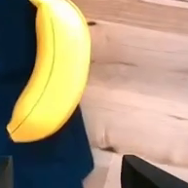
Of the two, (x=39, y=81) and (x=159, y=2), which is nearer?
(x=39, y=81)

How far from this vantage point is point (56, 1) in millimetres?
186

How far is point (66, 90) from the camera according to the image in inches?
7.51

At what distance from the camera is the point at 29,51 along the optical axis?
20.7cm

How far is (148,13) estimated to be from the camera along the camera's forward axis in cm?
21.8

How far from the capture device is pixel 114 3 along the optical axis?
216mm

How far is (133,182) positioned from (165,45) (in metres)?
0.143

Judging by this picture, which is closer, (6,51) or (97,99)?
(6,51)

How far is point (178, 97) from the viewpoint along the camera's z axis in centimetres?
22.7

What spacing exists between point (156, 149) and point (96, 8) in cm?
10.6

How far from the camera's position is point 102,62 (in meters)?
0.221

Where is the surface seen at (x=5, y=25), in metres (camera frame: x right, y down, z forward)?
(-0.057, -0.043, 0.197)

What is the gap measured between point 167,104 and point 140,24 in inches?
2.23

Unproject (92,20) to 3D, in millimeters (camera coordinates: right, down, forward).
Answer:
(-2, -49, 217)

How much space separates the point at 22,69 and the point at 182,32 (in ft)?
0.352

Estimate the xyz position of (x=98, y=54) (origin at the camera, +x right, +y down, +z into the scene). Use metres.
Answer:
(0.002, -0.027, 0.220)

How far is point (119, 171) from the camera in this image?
233 millimetres

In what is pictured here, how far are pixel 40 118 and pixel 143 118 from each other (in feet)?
0.246

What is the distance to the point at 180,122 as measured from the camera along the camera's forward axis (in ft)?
0.752

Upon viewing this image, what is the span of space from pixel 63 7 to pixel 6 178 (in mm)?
124
